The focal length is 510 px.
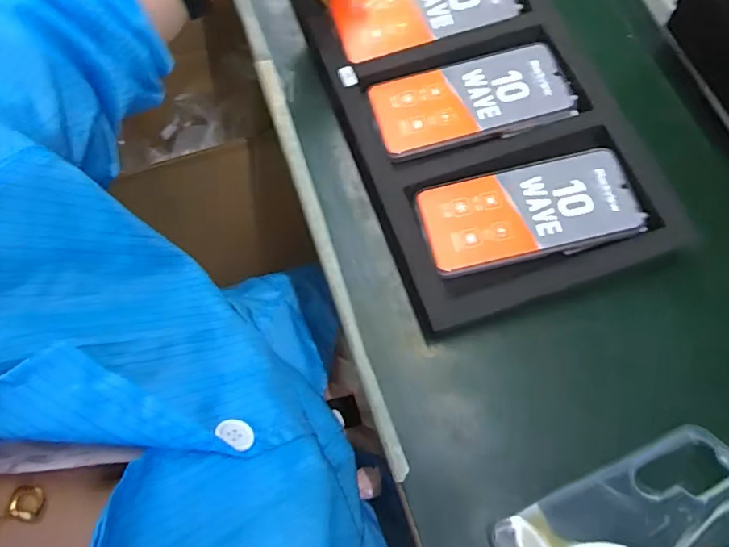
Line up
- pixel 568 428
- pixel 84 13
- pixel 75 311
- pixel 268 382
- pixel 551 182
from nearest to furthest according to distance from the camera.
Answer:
pixel 75 311, pixel 268 382, pixel 84 13, pixel 568 428, pixel 551 182

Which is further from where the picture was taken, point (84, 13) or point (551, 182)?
point (551, 182)

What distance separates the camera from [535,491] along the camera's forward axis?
0.351m

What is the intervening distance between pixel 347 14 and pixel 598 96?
24.0 cm

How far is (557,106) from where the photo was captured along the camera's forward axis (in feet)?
1.449

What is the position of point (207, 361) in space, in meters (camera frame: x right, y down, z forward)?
(-0.086, 0.048, 0.278)

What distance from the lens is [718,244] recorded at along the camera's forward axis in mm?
404

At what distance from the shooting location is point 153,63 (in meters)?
0.368

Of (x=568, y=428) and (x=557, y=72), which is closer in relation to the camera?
(x=568, y=428)

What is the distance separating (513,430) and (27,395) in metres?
0.301

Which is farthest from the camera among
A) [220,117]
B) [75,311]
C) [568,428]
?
[220,117]

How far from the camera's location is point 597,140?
0.428 metres

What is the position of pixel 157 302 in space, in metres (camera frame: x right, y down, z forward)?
(-0.113, 0.016, 0.277)

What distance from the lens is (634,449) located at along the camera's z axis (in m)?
0.357

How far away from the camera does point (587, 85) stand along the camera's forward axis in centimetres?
44.8

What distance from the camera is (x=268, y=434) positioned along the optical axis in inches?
10.78

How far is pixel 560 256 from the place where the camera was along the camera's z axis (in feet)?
1.304

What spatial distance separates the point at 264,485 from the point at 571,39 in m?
0.454

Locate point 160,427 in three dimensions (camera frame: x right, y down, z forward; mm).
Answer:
(-89, 68, 222)

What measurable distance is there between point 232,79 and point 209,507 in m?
0.963

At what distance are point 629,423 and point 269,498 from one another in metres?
0.265

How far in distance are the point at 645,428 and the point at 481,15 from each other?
38.2cm

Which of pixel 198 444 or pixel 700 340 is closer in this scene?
pixel 198 444
